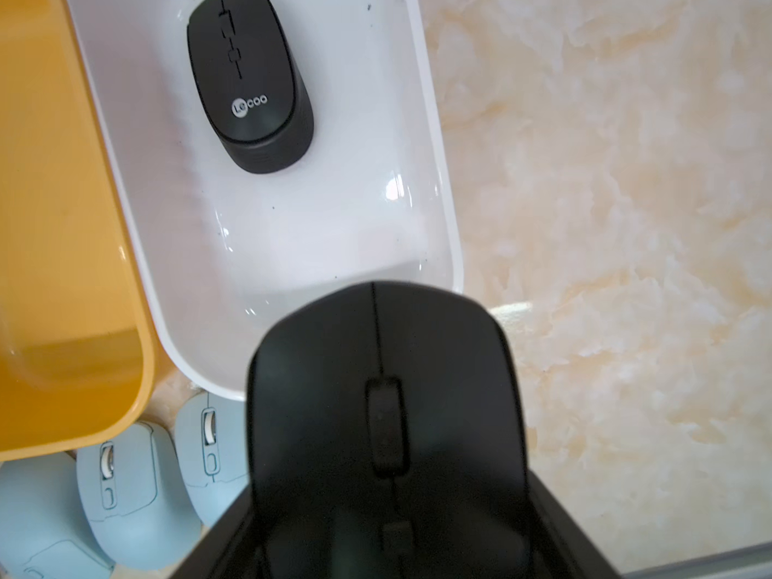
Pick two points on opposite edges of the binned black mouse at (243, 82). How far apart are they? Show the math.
Real size ≈ 5.6 cm
Endpoints: (200, 99), (293, 63)
Size in the image = √((293 − 200)² + (99 − 63)²) = 100 px
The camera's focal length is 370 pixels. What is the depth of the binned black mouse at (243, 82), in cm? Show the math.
Depth = focal length × real size / size in the image = 370 × 5.6 / 100 = 20.7 cm
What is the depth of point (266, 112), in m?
0.206
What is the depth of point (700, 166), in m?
0.248
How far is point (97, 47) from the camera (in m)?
0.180
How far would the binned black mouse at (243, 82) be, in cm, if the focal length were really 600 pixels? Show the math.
Depth = focal length × real size / size in the image = 600 × 5.6 / 100 = 33.6 cm
